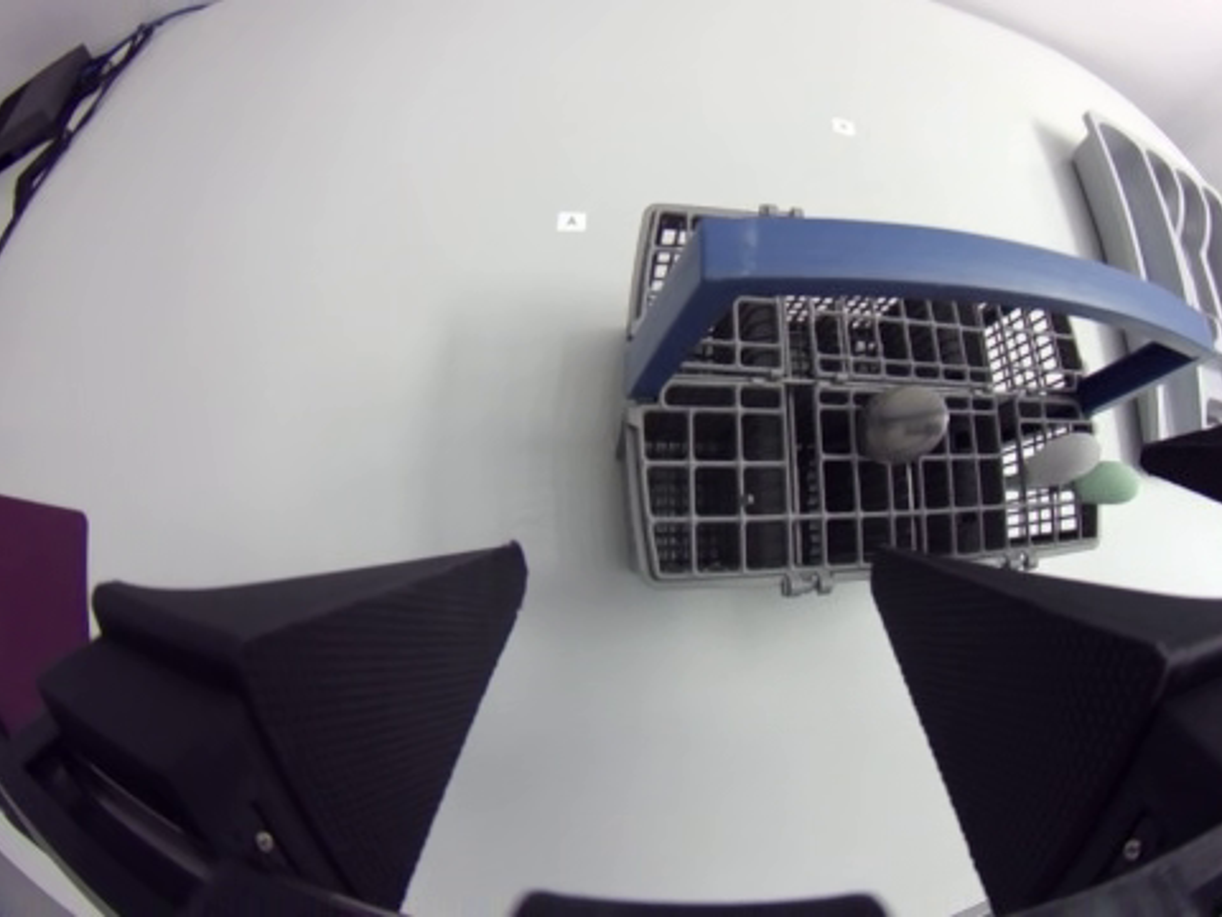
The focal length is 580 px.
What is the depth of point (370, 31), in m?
0.366
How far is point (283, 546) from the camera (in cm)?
26.5
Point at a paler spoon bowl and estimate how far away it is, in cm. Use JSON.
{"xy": [1080, 464], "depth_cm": 19.9}
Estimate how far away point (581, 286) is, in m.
0.338
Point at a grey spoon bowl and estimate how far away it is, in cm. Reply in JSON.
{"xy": [907, 421], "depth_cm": 19.6}
